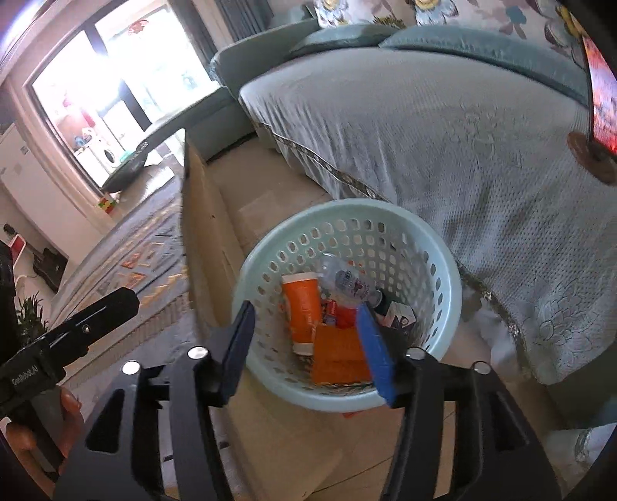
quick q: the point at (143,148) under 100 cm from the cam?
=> yes
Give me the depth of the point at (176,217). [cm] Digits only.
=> 34.8
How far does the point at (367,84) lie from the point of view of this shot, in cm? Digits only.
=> 37.5
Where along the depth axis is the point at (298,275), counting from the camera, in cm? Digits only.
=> 34.7
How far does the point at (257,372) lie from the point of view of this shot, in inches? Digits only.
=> 8.7
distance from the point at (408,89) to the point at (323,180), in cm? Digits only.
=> 44.3
